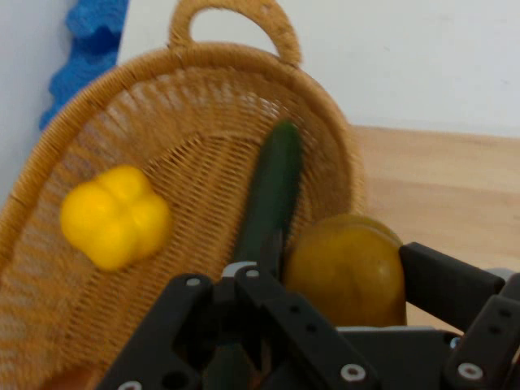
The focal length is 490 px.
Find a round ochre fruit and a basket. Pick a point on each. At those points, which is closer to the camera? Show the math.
Round ochre fruit: pixel (345, 264), depth ≈ 16.6 cm
Basket: pixel (236, 57), depth ≈ 37.5 cm
Compare the depths: 16.6 < 37.5
Closer to the camera: round ochre fruit
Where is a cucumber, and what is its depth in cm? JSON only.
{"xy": [272, 187], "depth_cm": 34.3}
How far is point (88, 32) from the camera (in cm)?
61.9
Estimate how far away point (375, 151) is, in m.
0.401
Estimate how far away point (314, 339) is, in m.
0.105
